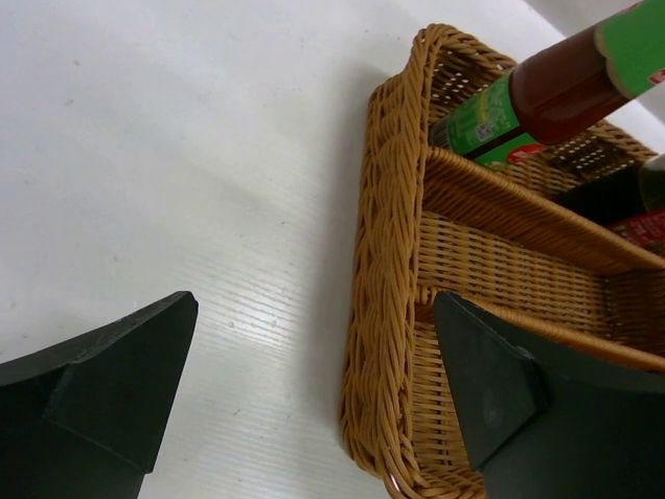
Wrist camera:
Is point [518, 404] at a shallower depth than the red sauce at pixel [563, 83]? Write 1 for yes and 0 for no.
1

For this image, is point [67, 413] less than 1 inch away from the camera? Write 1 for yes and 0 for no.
0

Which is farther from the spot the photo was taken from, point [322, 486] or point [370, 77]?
Point [370, 77]

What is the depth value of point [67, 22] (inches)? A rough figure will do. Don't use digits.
Nine inches

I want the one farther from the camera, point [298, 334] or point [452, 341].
Point [298, 334]

